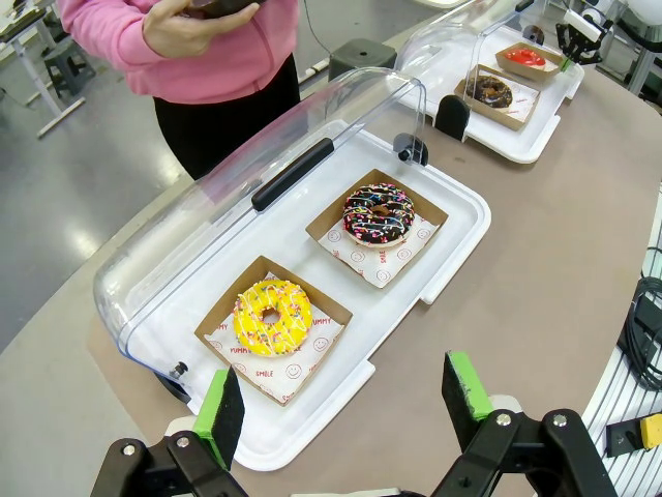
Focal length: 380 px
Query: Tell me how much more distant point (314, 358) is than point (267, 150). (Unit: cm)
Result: 7.1 centimeters
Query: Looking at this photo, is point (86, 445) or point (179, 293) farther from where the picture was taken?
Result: point (86, 445)
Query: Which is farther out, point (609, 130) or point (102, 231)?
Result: point (102, 231)
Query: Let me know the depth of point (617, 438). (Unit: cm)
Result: 43.9 centimeters
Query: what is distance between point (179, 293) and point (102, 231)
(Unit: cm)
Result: 159.9 centimeters
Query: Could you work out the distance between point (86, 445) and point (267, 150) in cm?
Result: 154.2 centimeters
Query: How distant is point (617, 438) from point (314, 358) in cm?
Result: 53.6 centimeters
